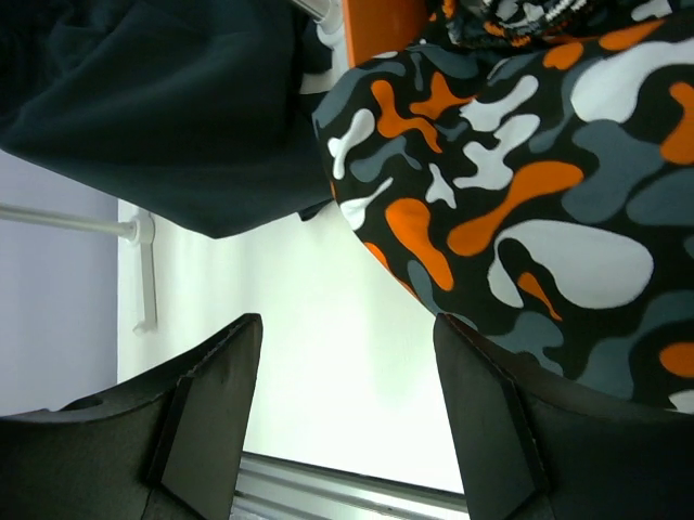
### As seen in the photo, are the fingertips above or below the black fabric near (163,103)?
Below

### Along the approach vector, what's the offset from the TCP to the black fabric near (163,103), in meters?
0.232 meters

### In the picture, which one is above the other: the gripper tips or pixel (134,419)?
The gripper tips

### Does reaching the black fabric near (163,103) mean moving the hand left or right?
Left

